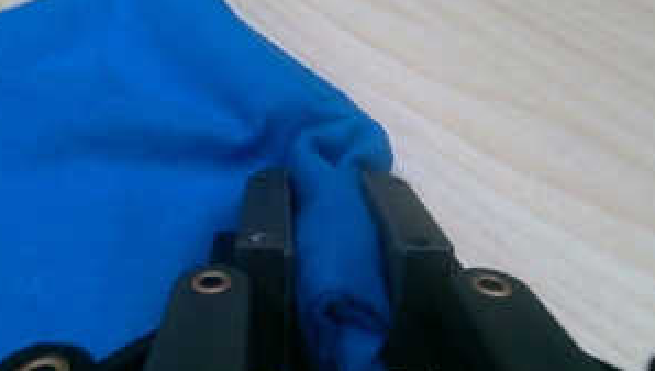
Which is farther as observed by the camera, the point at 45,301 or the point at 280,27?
the point at 280,27

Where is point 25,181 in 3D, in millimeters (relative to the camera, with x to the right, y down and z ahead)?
(-68, -1, 100)

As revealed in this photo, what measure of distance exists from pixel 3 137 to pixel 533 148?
139 millimetres

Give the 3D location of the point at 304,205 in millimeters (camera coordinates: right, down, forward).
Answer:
(-5, 4, 91)

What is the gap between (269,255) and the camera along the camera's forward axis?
2.72 inches

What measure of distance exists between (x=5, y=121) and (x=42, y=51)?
32 mm

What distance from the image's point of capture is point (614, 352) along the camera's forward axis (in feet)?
0.361

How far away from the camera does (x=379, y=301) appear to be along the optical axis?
7.4 centimetres

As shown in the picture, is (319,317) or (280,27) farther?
(280,27)

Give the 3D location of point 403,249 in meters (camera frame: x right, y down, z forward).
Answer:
(0.011, 0.009, 0.071)

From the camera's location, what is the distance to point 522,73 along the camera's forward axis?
15.6cm

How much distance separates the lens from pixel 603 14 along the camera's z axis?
0.176m

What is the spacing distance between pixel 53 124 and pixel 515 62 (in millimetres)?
138

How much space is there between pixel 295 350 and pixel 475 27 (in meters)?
0.134

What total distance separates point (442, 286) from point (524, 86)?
10.3cm

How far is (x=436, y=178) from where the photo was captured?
0.430 ft

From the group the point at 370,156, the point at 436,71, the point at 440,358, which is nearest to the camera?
the point at 440,358

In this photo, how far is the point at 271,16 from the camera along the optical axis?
0.535 feet

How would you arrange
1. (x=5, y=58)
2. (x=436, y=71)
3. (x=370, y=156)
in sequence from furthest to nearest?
(x=436, y=71), (x=5, y=58), (x=370, y=156)

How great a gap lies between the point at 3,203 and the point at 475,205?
11.2 centimetres

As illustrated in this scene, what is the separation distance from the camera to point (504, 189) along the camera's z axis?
0.131 meters

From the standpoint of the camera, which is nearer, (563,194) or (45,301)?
(45,301)

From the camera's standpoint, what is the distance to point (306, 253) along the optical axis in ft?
0.260
